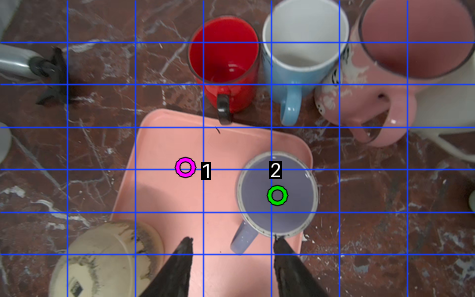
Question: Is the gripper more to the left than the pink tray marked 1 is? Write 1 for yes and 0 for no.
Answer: 0

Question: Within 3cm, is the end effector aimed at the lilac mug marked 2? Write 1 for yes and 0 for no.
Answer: 0

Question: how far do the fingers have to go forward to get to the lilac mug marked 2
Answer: 5.9cm

